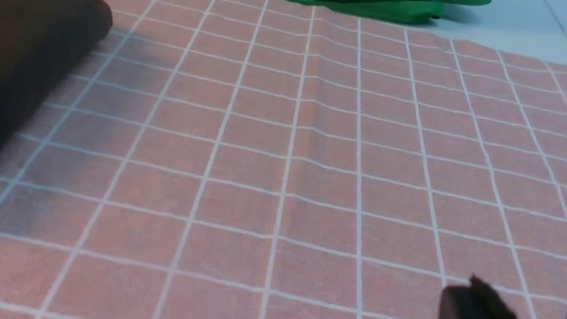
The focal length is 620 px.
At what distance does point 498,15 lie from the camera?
0.700 m

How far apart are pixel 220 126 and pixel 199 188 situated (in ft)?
0.221

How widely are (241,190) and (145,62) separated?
155mm

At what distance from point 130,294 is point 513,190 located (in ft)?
0.850

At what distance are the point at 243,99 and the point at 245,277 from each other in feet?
0.562

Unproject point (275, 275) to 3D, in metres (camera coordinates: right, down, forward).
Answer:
(-0.004, 0.057, 0.303)

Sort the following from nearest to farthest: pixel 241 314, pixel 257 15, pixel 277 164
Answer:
1. pixel 241 314
2. pixel 277 164
3. pixel 257 15

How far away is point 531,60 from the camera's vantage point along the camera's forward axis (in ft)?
1.983

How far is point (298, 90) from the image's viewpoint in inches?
18.28

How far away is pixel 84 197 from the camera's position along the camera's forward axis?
326 millimetres

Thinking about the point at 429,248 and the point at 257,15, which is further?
the point at 257,15

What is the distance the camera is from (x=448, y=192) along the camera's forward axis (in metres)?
0.388

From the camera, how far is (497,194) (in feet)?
1.307

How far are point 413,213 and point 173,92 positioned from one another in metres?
0.183

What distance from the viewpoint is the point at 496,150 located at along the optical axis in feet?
1.465

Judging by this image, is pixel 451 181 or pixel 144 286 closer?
pixel 144 286

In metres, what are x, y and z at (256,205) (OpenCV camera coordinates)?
(-0.015, 0.026, 0.345)

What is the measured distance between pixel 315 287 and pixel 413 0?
417 millimetres

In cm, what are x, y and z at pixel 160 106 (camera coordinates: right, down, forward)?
(-8.1, -3.5, 40.9)

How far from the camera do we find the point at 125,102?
1.332 feet

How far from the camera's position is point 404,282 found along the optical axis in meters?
0.313

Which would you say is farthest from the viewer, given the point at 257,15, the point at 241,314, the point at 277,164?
the point at 257,15
